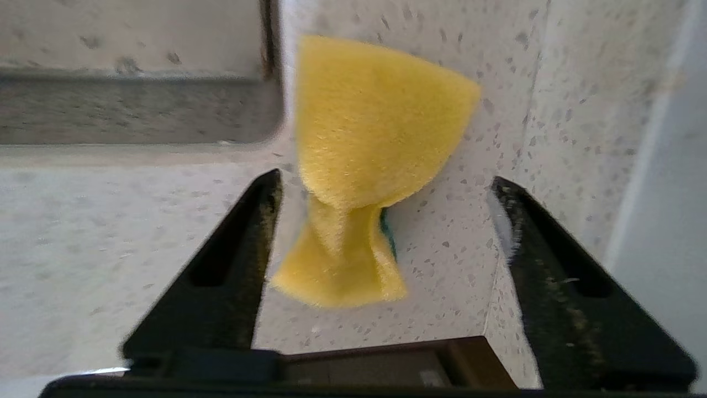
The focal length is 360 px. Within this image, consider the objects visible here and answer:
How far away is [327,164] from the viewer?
137 mm

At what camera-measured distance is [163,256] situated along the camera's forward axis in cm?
16.4

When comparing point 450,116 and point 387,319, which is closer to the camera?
point 450,116

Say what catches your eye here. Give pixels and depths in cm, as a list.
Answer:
- yellow sponge (364, 166): 13.9 cm

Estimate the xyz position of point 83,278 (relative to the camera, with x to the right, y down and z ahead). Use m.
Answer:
(-0.126, 0.036, 0.161)

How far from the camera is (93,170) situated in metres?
0.146

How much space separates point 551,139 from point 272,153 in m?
0.122

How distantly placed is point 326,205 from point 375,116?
39 millimetres

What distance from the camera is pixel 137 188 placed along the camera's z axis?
5.97 inches

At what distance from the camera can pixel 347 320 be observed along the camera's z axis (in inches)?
7.53

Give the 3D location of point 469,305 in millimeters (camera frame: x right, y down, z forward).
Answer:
(63, 59, 197)

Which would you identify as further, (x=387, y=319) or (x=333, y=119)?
(x=387, y=319)

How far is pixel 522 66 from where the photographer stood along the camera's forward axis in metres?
0.153

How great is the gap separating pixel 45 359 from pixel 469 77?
24.2cm

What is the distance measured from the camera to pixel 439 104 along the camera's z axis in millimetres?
138

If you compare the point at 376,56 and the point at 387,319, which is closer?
the point at 376,56

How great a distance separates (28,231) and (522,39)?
227 mm

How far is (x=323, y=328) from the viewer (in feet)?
0.627
